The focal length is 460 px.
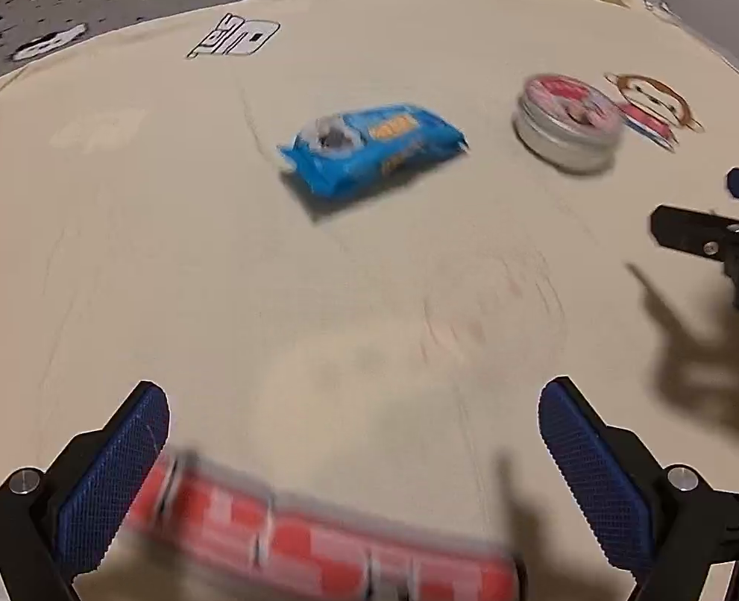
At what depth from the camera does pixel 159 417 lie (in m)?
0.109

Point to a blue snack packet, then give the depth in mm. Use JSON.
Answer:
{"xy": [372, 152], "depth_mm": 205}

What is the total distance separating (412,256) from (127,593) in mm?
172

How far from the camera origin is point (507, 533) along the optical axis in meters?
0.132

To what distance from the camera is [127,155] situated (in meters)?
0.231

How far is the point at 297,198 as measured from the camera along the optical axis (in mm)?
213

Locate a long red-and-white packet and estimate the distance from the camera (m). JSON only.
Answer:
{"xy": [327, 558], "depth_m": 0.125}

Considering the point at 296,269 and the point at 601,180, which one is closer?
the point at 296,269

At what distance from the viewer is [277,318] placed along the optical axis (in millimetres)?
175

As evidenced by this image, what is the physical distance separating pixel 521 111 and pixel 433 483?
210mm

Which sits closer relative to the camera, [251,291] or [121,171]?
[251,291]

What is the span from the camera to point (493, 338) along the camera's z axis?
0.175 meters

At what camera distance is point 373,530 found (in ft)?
0.432

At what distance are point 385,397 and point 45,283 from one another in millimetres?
163

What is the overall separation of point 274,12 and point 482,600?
437 millimetres

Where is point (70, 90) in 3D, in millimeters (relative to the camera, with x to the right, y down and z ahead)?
(-235, -159, 275)

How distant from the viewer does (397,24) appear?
33.9 centimetres

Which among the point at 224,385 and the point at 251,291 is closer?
the point at 224,385

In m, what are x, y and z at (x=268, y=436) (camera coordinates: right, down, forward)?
(-0.034, 0.046, 0.147)

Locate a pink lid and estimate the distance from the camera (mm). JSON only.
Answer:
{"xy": [570, 122], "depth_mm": 223}
